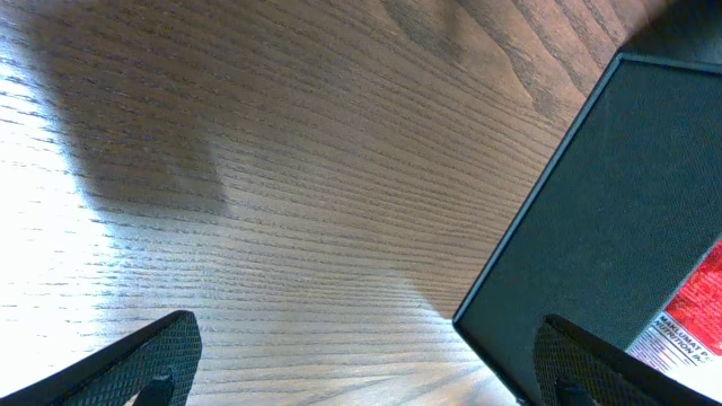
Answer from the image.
<question>For the box at (597, 214) and point (547, 329), whose distance to the camera is larger?
A. the box at (597, 214)
B. point (547, 329)</question>
<answer>A.</answer>
<question>Does point (36, 162) lie beyond 6 inches of the camera?
A. No
B. Yes</question>
<answer>A.</answer>
<question>camera to point (473, 201) distance pls
A. 15 inches
B. 8 inches</question>
<answer>B.</answer>
<question>camera to point (179, 21) distance pls
A. 2 inches
B. 4 inches</question>
<answer>B.</answer>
<question>Which is farther out, point (693, 25) or point (208, 88)?
A. point (208, 88)
B. point (693, 25)</question>
<answer>B.</answer>
<question>Give me the range from the camera to point (503, 77).
A. 1 inch
B. 6 inches
C. 4 inches
D. 2 inches</question>
<answer>B.</answer>
